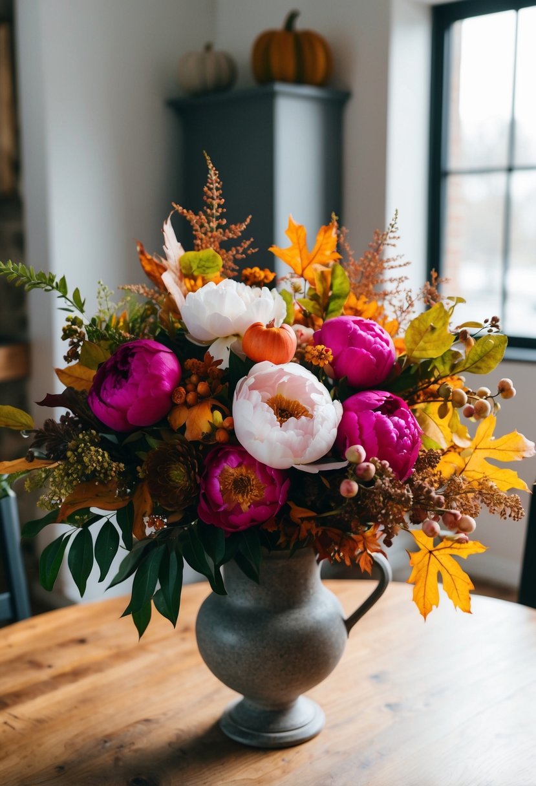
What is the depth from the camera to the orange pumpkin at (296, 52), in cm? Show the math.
Edge pixels: (250, 55), (332, 55)
Physical size across the view ~ 28.1 cm
Apparent size = 332 - 250 = 82 px
Focal length ~ 810 px
Depth = focal length * physical size / apparent size = 810 * 28.1 / 82 = 277.6 cm
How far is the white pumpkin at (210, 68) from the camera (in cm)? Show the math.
Edge pixels: (177, 69), (236, 69)
Physical size across the view ~ 21.3 cm
Apparent size = 236 - 177 = 59 px
Depth = focal length * physical size / apparent size = 810 * 21.3 / 59 = 292.4 cm
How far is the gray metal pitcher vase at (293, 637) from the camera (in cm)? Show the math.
Edge pixels: (296, 551), (295, 745)
Physical size across the view ~ 23.0 cm
Apparent size = sqrt((296 - 295)**2 + (745 - 551)**2) = 194 px
Depth = focal length * physical size / apparent size = 810 * 23.0 / 194 = 96.0 cm
